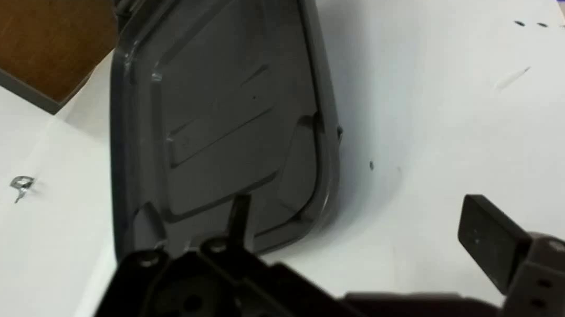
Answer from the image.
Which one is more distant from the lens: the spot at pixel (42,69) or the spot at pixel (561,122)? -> spot at pixel (42,69)
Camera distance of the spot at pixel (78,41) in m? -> 2.46
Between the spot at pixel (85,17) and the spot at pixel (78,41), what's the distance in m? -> 0.21
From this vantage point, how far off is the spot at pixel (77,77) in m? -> 2.69
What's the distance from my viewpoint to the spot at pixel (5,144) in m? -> 2.54
